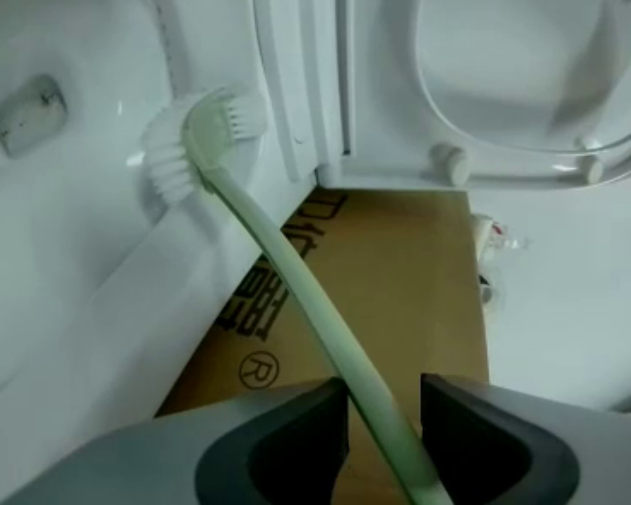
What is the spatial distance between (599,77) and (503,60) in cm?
14.8

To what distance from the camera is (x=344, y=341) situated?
0.105 m

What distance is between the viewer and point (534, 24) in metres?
0.166

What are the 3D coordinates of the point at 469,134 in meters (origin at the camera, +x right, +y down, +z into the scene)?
(0.179, -0.147, 0.257)

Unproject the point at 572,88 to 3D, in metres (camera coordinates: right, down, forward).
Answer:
(0.320, -0.227, 0.194)

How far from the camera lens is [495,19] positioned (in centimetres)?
18.2

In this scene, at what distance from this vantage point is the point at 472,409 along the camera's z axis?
64mm

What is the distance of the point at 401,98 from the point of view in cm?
25.5

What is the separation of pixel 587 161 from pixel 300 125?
1.221 ft

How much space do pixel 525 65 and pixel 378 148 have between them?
0.223 meters

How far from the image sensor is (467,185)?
11.51 inches

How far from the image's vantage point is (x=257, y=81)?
8.44 inches

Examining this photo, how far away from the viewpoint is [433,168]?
0.305 m

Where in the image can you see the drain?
(28, 117)

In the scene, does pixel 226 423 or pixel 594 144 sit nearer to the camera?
pixel 226 423

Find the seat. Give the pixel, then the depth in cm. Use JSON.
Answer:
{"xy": [556, 48], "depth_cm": 17.2}

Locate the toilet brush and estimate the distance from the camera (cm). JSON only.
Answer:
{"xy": [330, 326], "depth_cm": 10.8}

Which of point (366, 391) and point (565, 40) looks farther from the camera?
point (565, 40)

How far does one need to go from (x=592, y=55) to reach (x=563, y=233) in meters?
0.419

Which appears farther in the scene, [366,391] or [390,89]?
[390,89]
